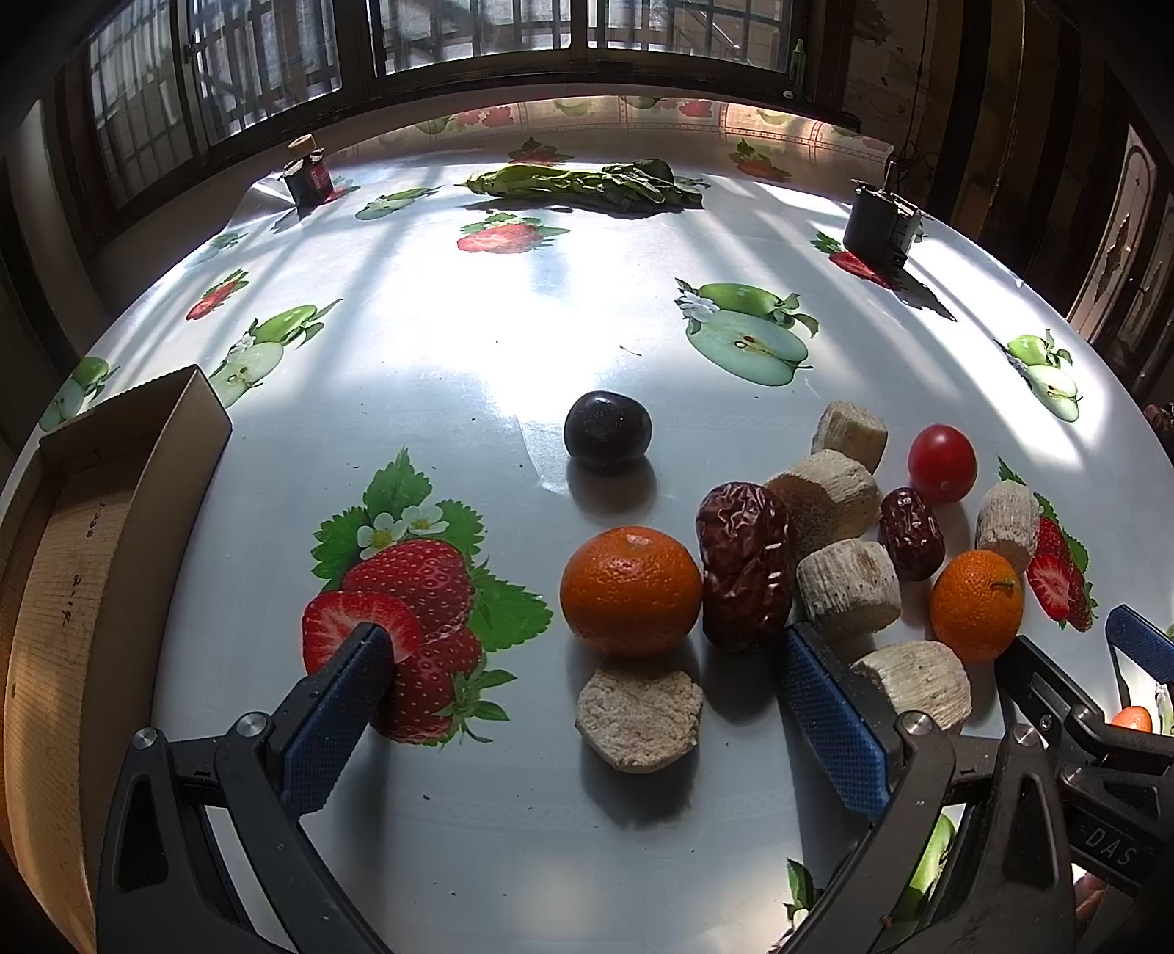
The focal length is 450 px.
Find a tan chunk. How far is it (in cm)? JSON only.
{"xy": [637, 713], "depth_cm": 8.7}
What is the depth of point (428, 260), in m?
0.244
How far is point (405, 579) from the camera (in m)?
0.122
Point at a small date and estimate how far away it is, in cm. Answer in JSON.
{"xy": [910, 534], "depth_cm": 11.1}
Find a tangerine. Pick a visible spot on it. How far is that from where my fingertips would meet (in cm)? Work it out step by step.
Where the fingertips would meet: at (584, 612), depth ~ 13.1 cm
Tangerine: at (629, 594), depth ~ 9.2 cm
Ahead = object depth - fingertip depth = 9.2 - 13.1 = -3.9 cm
Right of the fingertips ~ 1.0 cm
Down from the fingertips ~ -1.4 cm
Straight-line distance = sqrt(ahead**2 + right**2 + down**2) = sqrt((-3.9)**2 + 1.0**2 + (-1.4)**2) = 4.3 cm
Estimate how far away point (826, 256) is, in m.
0.263
